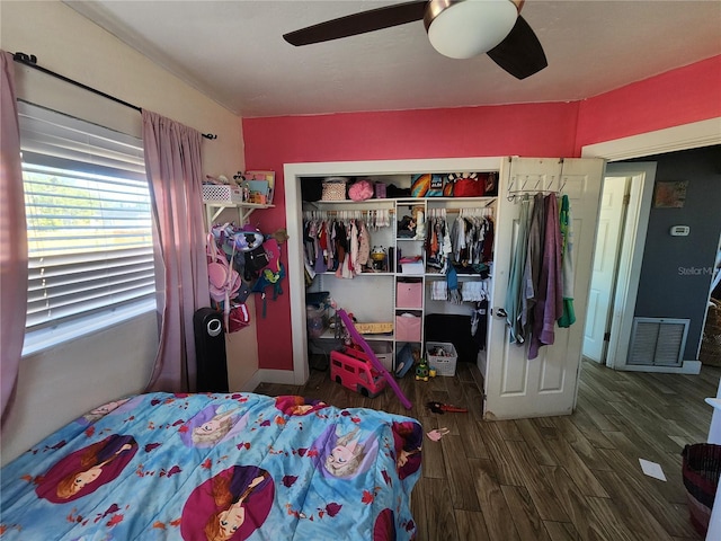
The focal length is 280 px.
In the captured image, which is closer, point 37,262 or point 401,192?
point 37,262

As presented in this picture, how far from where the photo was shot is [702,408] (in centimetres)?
240

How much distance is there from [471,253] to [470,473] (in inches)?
71.5

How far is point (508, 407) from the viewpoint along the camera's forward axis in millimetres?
2330

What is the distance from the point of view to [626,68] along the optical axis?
66.6 inches

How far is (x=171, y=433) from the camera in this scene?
4.13ft

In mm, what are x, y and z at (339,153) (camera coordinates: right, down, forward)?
(-179, -1003, 2445)

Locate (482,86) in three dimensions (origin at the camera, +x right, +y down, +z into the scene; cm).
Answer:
(83, -125, 193)

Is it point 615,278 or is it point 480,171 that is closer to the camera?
point 480,171

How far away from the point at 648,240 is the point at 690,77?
1.75 m

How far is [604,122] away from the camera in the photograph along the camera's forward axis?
2053 millimetres

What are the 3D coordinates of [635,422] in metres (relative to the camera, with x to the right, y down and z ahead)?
(2.19, 1.21, 2.26)

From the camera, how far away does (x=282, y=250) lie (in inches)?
103

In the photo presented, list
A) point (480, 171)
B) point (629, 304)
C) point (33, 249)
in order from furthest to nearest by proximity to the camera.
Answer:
point (629, 304) > point (480, 171) > point (33, 249)

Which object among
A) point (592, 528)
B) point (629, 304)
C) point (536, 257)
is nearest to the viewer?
point (592, 528)

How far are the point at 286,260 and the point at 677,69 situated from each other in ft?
9.62

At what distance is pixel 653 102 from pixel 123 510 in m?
3.29

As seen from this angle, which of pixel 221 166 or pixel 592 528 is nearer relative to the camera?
pixel 592 528

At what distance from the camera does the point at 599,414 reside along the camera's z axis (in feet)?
7.75

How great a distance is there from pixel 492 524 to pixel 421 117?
2.73 meters

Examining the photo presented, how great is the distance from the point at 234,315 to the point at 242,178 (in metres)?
1.14

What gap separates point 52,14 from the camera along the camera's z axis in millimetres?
1145

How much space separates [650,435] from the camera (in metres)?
2.12
